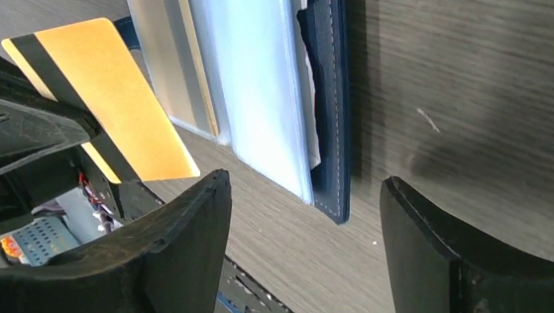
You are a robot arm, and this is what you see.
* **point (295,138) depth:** 6in
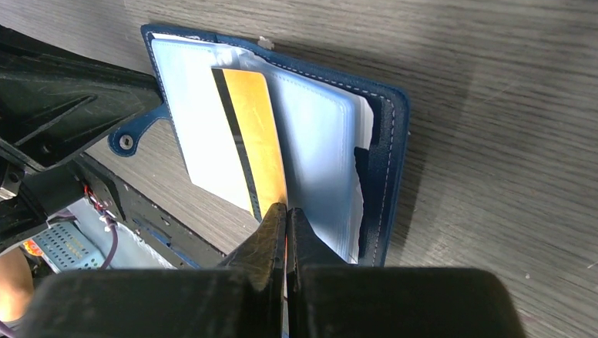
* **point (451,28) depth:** 4in
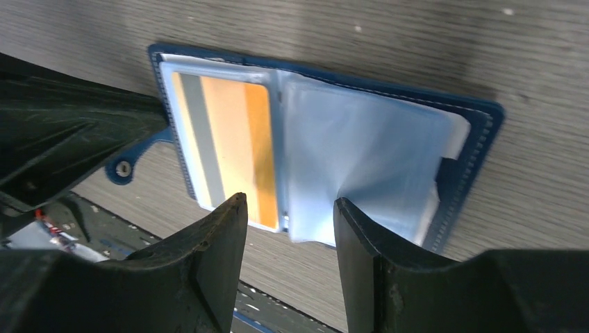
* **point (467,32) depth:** 4in
